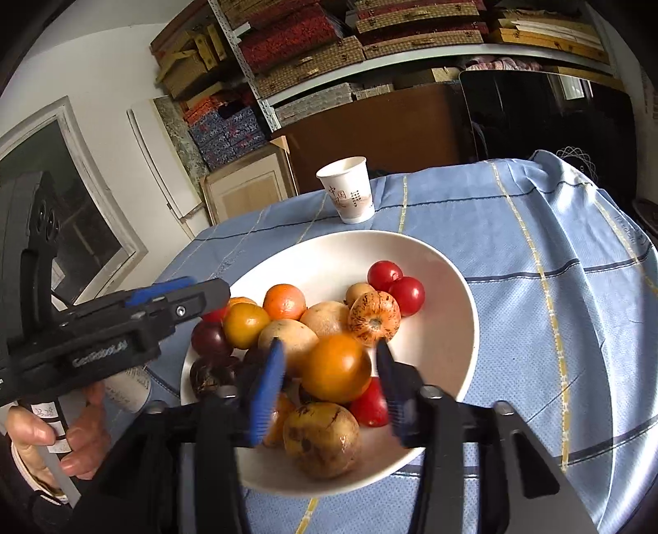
> Which is nearer to us in this shot, the spot at [389, 168] or the spot at [490, 291]?
the spot at [490, 291]
> Camera-to-spot at [123, 312] range?
0.084 m
> What's the distance from my viewpoint to the spot at [261, 179]?
1.221 m
